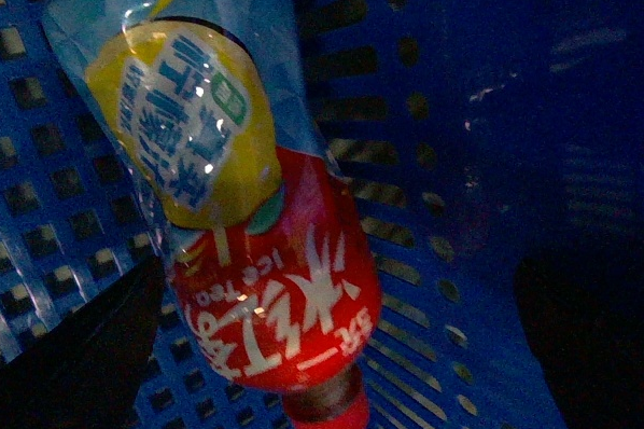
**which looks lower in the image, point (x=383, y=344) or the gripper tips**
Point (x=383, y=344).

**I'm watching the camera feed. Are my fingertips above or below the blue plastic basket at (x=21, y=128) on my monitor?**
Below.

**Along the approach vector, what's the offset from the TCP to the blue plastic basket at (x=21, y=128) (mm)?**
About 42 mm.

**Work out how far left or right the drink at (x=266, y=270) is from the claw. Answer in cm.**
1.6 cm left.

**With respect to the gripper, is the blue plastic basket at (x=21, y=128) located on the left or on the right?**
Left.

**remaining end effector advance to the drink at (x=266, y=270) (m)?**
About 0.006 m.

